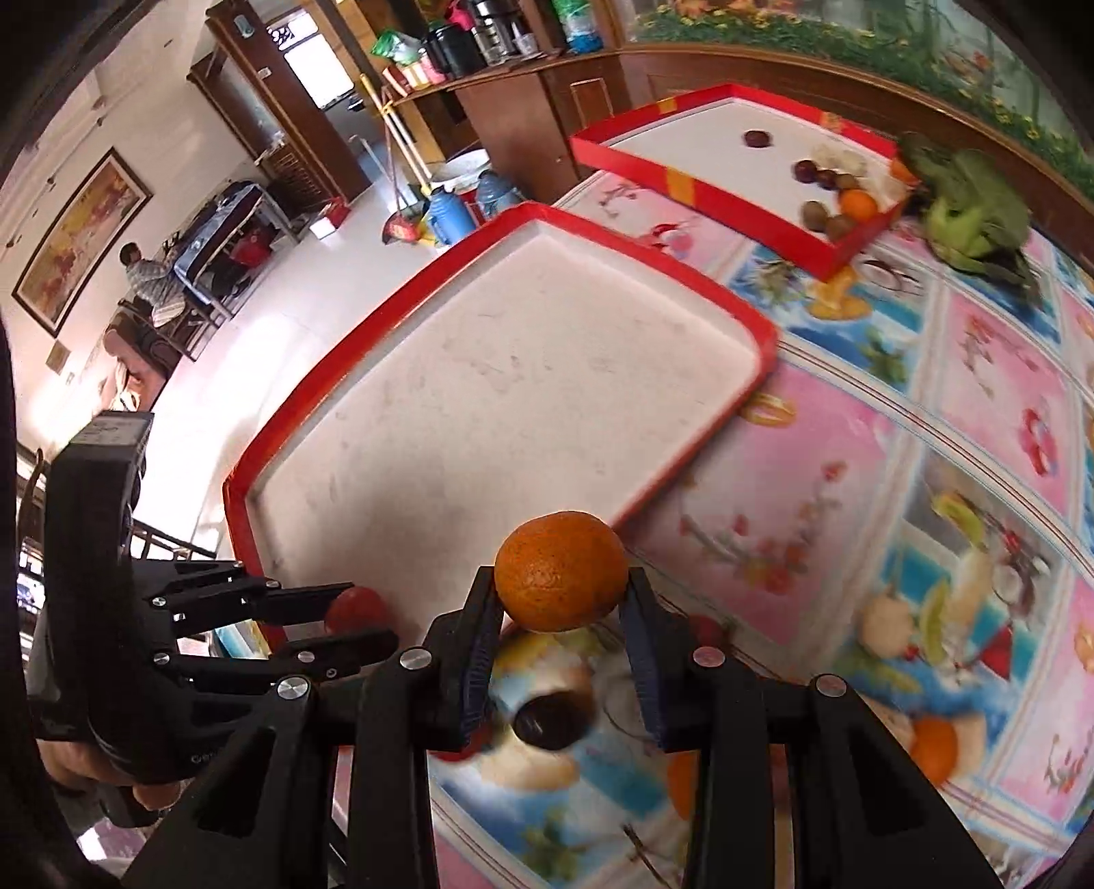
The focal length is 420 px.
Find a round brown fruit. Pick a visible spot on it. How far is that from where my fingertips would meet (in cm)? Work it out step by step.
Where the fingertips would meet: pixel (561, 586), depth ≈ 12.9 cm
Round brown fruit: pixel (560, 569), depth ≈ 10.4 cm
Ahead = object depth − fingertip depth = 10.4 − 12.9 = -2.5 cm
Right of the fingertips ≈ -0.1 cm
Down from the fingertips ≈ -1.2 cm
Distance = √(ahead² + right² + down²) = √((-2.5)² + (-0.1)² + (-1.2)²) = 2.8 cm
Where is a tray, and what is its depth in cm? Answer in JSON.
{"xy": [682, 146], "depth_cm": 29.8}
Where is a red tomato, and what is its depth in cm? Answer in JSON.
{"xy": [359, 609], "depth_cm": 17.3}
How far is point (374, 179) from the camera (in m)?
2.684
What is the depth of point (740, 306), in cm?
18.5
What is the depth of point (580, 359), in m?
0.224
